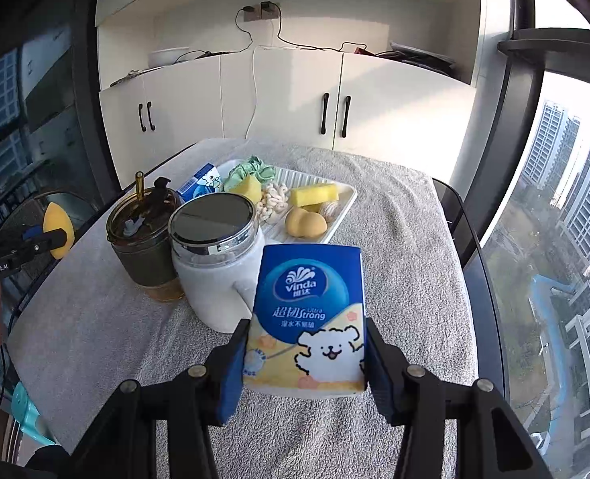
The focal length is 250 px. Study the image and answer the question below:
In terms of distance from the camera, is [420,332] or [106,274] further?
[106,274]

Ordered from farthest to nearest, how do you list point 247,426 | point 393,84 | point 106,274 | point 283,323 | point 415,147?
1. point 415,147
2. point 393,84
3. point 106,274
4. point 247,426
5. point 283,323

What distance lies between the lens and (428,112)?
0.549 metres

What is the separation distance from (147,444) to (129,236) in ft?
0.658

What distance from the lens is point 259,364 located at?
89mm

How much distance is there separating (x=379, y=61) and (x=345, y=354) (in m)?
0.706

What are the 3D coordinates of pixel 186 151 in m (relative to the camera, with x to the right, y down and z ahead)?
(-0.316, -0.262, 0.639)

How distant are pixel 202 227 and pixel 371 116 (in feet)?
2.053

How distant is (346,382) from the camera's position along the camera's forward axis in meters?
0.083

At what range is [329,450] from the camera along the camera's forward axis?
0.150 m

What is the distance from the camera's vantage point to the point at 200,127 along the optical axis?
2.593 ft

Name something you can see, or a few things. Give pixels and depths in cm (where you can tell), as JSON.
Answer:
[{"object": "blue tissue pack", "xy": [308, 316], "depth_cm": 10.0}, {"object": "rope-like white knot", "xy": [274, 202]}]

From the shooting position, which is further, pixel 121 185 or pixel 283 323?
pixel 121 185

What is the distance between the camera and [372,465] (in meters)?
0.133

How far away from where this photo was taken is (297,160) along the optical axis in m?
0.568

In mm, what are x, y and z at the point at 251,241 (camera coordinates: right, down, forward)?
(-34, 1, 190)

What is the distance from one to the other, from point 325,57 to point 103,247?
2.269 ft

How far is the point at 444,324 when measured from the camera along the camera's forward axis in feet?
0.802
